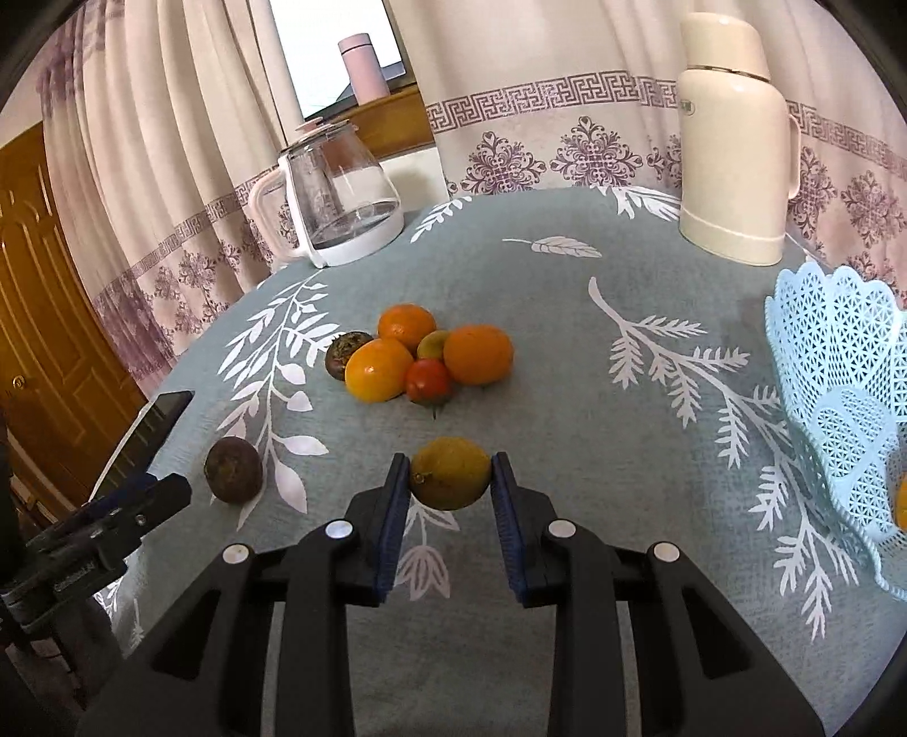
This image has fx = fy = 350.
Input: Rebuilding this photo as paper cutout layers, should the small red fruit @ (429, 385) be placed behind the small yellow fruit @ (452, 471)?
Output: Yes
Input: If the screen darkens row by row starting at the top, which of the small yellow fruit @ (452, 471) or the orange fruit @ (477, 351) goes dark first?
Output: The orange fruit
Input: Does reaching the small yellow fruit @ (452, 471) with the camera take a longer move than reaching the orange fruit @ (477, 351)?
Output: No
